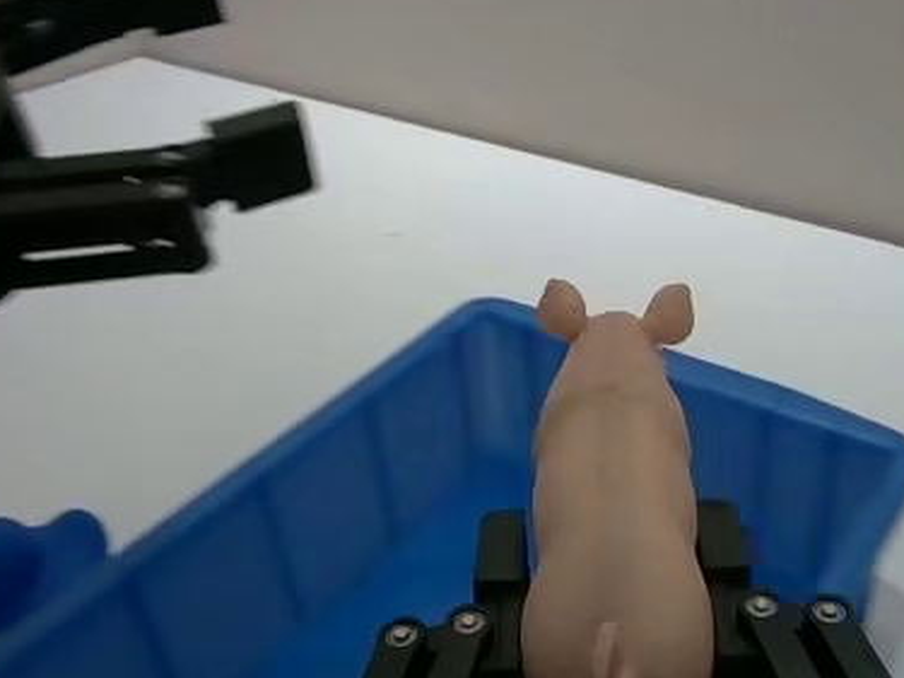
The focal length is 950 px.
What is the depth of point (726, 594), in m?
0.152
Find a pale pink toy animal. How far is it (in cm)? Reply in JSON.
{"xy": [615, 621], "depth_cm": 14.0}
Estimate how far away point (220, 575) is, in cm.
28.5
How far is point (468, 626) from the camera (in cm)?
14.5
